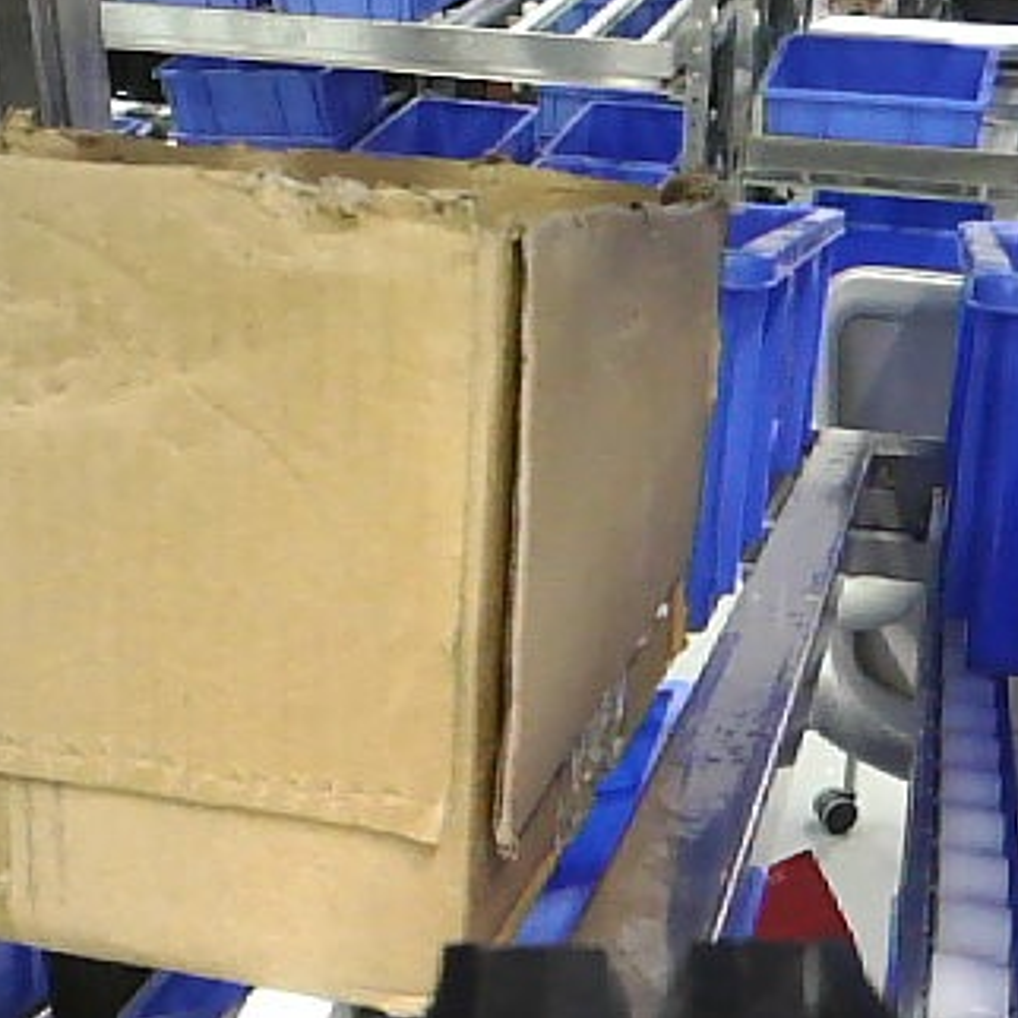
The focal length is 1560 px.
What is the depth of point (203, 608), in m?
0.357
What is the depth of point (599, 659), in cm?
47.6
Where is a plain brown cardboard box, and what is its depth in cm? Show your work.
Location: (159, 548)
Endpoints: (120, 955), (179, 160)
Span in the image = √((179 − 120)² + (955 − 160)²) = 797 px
Real span ≈ 19.6 cm
Distance from the camera = focal length × real span / span in the image = 1560 × 19.6 / 797 = 38.4 cm
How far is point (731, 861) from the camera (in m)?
0.459
